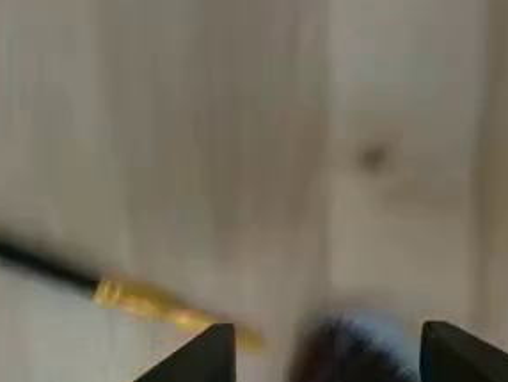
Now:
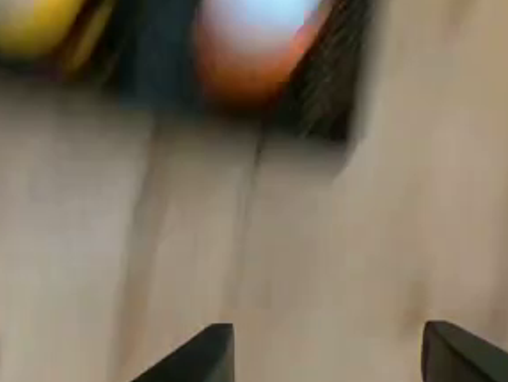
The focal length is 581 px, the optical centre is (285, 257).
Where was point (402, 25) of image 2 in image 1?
out of view
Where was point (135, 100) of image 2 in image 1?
out of view
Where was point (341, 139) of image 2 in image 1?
out of view
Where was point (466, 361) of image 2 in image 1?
on the gripper
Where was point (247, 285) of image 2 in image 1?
out of view
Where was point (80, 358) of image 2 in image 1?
out of view
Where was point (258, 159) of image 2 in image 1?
out of view
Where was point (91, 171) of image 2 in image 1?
out of view
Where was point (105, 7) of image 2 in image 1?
out of view
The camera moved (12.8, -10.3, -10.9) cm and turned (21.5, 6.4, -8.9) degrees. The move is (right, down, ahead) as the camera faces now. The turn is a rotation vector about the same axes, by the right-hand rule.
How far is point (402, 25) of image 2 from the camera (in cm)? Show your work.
Same point in image 1: out of view, so can't triangulate
Depth by eye ≈ 25.7 cm
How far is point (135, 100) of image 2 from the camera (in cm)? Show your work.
Same point in image 1: out of view, so can't triangulate
Depth by eye ≈ 23.7 cm
